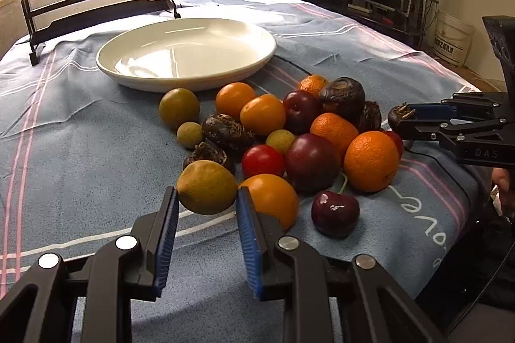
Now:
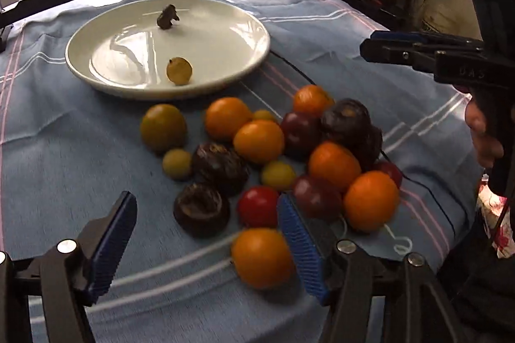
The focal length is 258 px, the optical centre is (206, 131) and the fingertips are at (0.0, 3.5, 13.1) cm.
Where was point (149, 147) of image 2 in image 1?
[166, 124]
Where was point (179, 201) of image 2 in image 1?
[187, 160]
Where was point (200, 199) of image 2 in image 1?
[207, 155]
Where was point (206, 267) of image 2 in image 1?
[211, 218]
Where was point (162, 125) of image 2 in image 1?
[178, 103]
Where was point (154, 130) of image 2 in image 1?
[170, 107]
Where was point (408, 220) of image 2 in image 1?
[415, 184]
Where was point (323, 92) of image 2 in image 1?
[322, 78]
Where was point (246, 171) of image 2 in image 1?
[250, 135]
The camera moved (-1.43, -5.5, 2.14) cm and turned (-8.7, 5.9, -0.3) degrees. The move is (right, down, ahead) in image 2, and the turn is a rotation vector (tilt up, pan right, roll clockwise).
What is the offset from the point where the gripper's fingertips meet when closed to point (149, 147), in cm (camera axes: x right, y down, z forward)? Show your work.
In image 1: (166, 124)
Lens distortion: small
Corrected for the turn = (166, 124) rotated by (8.7, -5.9, 0.3) degrees = (137, 83)
Shift in y = 83 − 147 = -64 px
Pixels from centre = 83 − 131 = -48 px
Depth = (focal length × move down − pixels from centre × move ahead) / shift = (258 × (-5.5) − (-48) × 2.14) / (-64) = (-1419 − (-102.72)) / (-64) = -1316.28 / (-64) = 20.6 cm
Right of the camera = (x − centre x) × depth / focal length = (149 − 206) × 20.6 / 258 = -4.6 cm
Down from the camera = (y − centre y) × depth / focal length = (147 − 131) × 20.6 / 258 = 1.3 cm
From the fingertips = (right, down, depth) − fingertips = (-4.6, 1.3, 20.6) − (0.0, 3.5, 13.1) = (-4.6, -2.2, 7.5) cm
Would closing now pinch that exact spot? no
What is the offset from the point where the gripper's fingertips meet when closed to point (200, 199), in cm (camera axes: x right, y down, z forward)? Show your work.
In image 1: (207, 155)
Lens distortion: small
Corrected for the turn = (207, 155) rotated by (8.7, -5.9, 0.3) degrees = (180, 116)
Shift in y = 116 − 199 = -83 px
Pixels from centre = 116 − 131 = -15 px
Depth = (focal length × move down − pixels from centre × move ahead) / shift = (258 × (-5.5) − (-15) × 2.14) / (-83) = (-1419 − (-32.1)) / (-83) = -1386.9 / (-83) = 16.7 cm
Right of the camera = (x − centre x) × depth / focal length = (200 − 206) × 16.7 / 258 = -0.4 cm
Down from the camera = (y − centre y) × depth / focal length = (199 − 131) × 16.7 / 258 = 4.4 cm
From the fingertips = (right, down, depth) − fingertips = (-0.4, 4.4, 16.7) − (0.0, 3.5, 13.1) = (-0.4, 0.9, 3.6) cm
Would closing now pinch that exact spot? no
